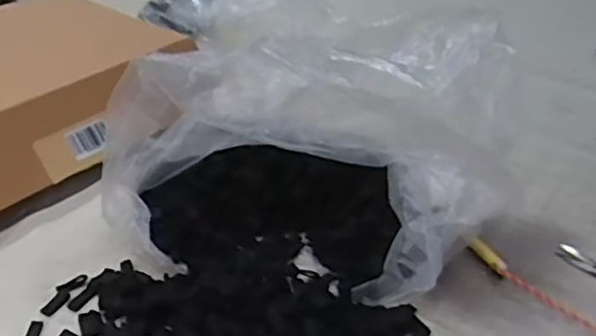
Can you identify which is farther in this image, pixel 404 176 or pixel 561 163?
pixel 561 163

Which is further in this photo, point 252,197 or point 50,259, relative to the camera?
point 252,197

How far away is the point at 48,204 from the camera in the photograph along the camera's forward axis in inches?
23.47

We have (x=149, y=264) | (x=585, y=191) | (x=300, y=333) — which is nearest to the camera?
(x=300, y=333)

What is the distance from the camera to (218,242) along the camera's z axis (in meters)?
0.55

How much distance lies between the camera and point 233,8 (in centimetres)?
106.7

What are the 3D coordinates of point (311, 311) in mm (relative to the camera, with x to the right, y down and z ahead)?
(10, 113, 486)

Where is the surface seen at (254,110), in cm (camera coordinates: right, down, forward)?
(-3.9, -5.1, 56.0)

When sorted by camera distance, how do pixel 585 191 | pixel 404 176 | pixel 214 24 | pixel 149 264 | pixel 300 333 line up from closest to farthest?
pixel 300 333, pixel 149 264, pixel 404 176, pixel 585 191, pixel 214 24

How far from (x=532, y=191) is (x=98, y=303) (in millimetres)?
504

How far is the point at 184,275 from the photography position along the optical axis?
516 mm

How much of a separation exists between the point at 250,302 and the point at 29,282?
19.5cm

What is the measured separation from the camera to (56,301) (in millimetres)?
495

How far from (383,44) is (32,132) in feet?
1.26

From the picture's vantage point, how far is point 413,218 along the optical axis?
22.12 inches

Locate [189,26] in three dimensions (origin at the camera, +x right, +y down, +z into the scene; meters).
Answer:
(-0.189, -0.243, 1.078)

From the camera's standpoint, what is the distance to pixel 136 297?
1.605ft

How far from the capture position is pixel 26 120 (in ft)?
1.91

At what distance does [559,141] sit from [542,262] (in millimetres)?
264

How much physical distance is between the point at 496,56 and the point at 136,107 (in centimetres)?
36.8

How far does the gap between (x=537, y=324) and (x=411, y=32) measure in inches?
13.14

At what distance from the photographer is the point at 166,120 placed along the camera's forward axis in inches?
21.79

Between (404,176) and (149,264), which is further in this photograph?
(404,176)
